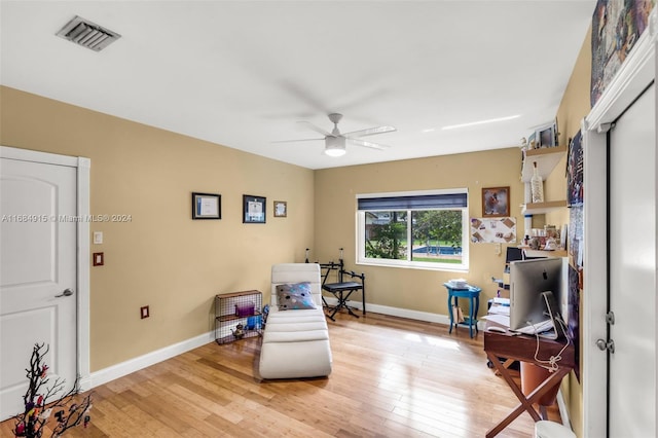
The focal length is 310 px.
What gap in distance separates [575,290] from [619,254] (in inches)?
24.5

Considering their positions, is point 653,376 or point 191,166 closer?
point 653,376

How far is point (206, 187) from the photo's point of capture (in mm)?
3705

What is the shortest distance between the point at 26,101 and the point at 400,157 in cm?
406

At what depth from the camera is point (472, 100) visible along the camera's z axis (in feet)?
8.12

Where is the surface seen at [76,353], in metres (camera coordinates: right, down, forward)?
(-2.16, 1.15, 2.62)

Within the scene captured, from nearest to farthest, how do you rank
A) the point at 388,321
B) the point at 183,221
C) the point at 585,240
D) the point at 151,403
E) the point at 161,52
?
the point at 585,240 → the point at 161,52 → the point at 151,403 → the point at 183,221 → the point at 388,321

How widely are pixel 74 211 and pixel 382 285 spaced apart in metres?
3.95

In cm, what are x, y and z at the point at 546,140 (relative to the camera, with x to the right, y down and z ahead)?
(159, -58, 224)

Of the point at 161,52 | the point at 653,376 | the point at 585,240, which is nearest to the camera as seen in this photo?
the point at 653,376

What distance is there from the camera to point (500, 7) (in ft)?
4.74

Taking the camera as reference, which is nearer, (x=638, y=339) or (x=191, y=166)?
(x=638, y=339)

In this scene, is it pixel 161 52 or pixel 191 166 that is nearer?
pixel 161 52

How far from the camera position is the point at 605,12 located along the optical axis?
1303 mm

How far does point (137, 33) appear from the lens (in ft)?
5.36

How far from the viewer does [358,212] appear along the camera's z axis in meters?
5.17

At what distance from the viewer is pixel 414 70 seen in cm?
201

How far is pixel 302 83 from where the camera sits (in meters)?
2.21

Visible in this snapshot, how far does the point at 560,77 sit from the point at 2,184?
4.07m

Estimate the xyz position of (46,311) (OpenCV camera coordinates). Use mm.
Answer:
(-2280, 743, 2469)

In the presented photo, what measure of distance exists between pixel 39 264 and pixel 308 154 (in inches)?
123

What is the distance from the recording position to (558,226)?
2516 millimetres

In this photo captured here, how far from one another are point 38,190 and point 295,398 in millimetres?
2655
